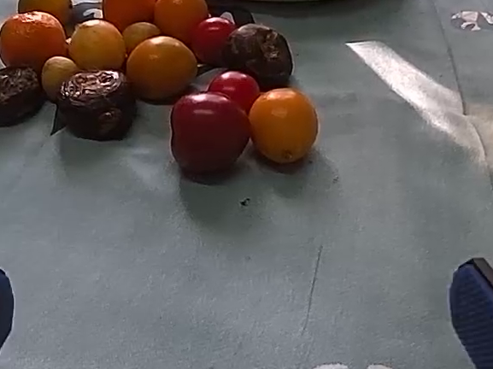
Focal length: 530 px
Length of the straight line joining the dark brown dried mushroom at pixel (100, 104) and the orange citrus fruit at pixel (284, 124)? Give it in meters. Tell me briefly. Roughly 0.096 metres in a straight line.
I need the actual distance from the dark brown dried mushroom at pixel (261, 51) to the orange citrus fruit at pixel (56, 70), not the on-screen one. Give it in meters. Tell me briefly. It comes to 0.122 metres.
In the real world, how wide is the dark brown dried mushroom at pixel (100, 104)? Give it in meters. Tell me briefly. Probably around 0.042 metres.
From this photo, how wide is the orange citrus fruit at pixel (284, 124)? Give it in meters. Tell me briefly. 0.032 metres
